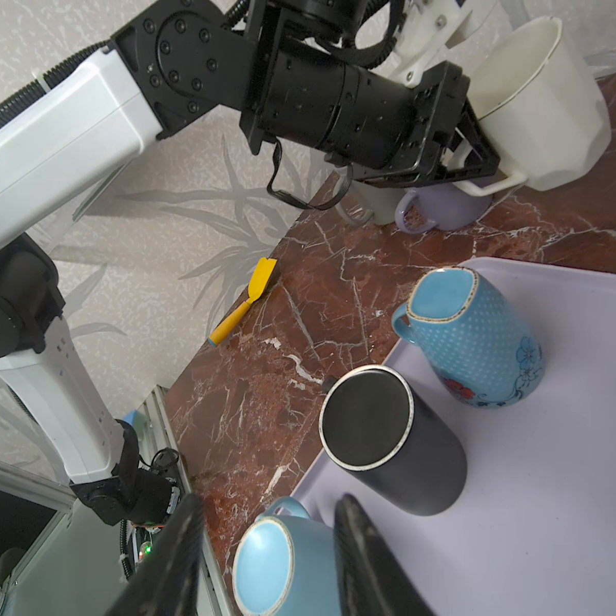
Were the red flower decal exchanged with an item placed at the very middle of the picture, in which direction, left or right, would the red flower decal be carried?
Left

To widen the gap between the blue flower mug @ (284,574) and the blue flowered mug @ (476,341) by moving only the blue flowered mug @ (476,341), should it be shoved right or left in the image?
Right

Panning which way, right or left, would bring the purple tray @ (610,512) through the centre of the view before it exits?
Right

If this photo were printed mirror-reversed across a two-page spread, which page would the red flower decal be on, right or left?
Left

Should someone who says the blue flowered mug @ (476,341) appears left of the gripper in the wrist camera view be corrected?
Yes

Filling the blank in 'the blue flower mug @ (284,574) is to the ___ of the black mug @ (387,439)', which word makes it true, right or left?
Left

